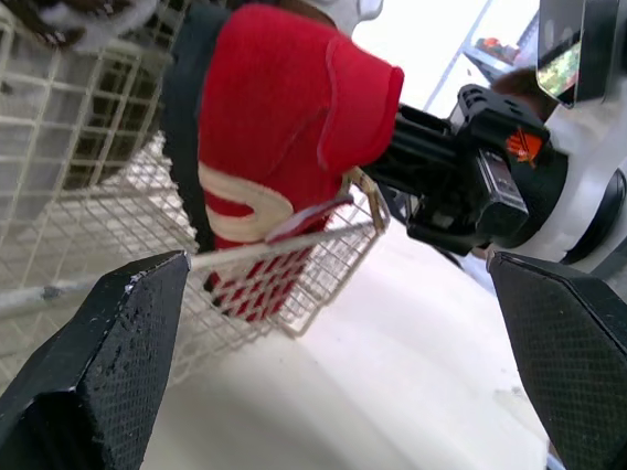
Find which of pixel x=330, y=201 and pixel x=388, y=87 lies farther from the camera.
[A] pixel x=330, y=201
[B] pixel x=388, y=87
A
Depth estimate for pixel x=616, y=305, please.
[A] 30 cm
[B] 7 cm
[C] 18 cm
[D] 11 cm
B
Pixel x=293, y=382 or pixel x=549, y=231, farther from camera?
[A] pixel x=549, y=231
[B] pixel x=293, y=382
B
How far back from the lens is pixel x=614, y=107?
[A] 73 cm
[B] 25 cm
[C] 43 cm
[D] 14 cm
D
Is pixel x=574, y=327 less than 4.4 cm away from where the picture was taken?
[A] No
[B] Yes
A
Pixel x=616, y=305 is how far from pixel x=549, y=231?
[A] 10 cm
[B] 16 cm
A
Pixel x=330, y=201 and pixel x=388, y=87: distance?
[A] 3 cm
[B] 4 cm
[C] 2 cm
B
